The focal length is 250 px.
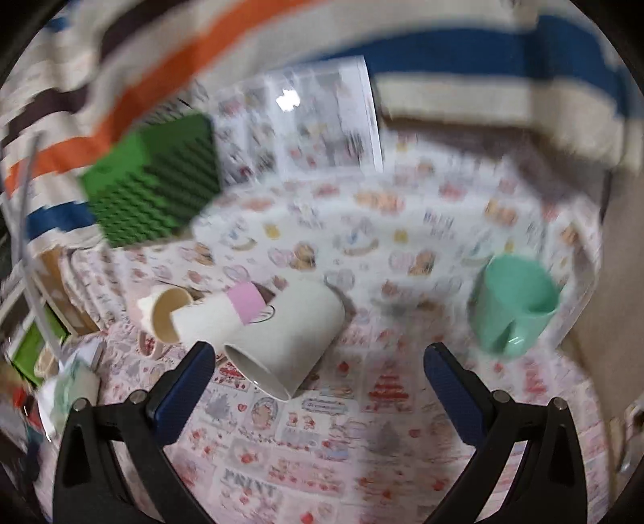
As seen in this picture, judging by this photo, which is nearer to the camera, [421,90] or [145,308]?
[421,90]

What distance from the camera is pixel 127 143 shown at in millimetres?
173

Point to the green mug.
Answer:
(514, 306)

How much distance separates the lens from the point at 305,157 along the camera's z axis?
0.295m

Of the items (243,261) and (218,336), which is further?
(243,261)

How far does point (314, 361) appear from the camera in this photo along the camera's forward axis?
0.760 ft

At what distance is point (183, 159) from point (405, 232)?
0.267 metres

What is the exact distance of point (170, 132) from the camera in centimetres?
21.2

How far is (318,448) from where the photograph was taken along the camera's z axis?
0.182 meters

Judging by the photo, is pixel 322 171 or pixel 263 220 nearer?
pixel 263 220

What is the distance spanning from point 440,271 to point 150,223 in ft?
1.129

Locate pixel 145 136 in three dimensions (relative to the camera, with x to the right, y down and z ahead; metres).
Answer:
(-0.179, -0.139, 0.177)

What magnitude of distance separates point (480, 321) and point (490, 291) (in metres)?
0.043

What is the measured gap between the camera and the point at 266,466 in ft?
0.558

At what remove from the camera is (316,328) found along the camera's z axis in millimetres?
233

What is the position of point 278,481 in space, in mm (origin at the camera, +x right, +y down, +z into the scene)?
(-37, 184, 157)

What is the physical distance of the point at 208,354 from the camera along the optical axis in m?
0.096
